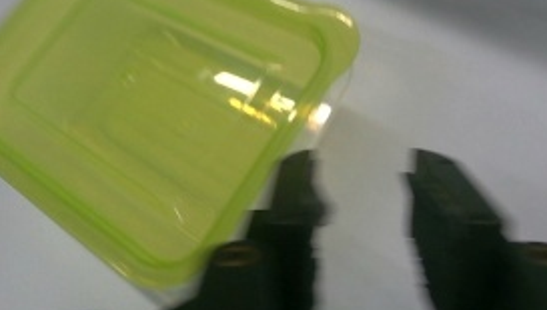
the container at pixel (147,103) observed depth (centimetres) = 22.9
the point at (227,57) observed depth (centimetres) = 22.4
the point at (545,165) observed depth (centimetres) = 15.6
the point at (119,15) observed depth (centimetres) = 25.8
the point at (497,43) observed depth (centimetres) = 18.1
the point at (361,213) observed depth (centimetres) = 17.4
